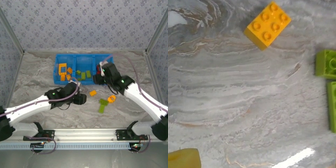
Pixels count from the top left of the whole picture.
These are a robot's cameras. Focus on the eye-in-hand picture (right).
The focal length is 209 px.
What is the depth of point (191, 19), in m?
0.228
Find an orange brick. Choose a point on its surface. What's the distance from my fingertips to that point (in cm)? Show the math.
Where the fingertips would meet: at (268, 160), depth ≈ 9.3 cm
Orange brick: at (268, 24), depth ≈ 23.5 cm
Forward = object depth − fingertip depth = 23.5 − 9.3 = 14.2 cm
Right of the fingertips ≈ 0.2 cm
Down from the fingertips ≈ -9.9 cm
Total distance = √(forward² + right² + down²) = √(14.2² + 0.2² + (-9.9)²) = 17.3 cm
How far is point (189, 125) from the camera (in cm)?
21.4
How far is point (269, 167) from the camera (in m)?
0.236
